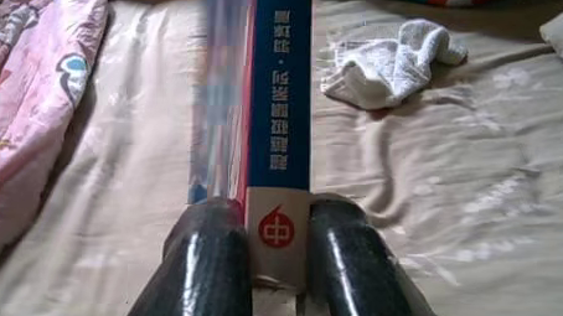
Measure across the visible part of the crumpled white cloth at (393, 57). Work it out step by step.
True size ≈ 17.8 cm
Endpoints: (333, 97), (442, 26)
Apparent size = sqrt((442 - 333)^2 + (97 - 26)^2) = 130 px
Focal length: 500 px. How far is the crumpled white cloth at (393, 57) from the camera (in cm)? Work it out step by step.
Depth = focal length * true size / apparent size = 500 * 17.8 / 130 = 68.5 cm
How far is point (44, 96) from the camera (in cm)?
69.1
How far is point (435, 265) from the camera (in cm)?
42.8
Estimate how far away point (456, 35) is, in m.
0.705
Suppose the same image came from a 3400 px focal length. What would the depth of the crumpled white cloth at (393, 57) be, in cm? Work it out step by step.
Depth = focal length * true size / apparent size = 3400 * 17.8 / 130 = 465.5 cm
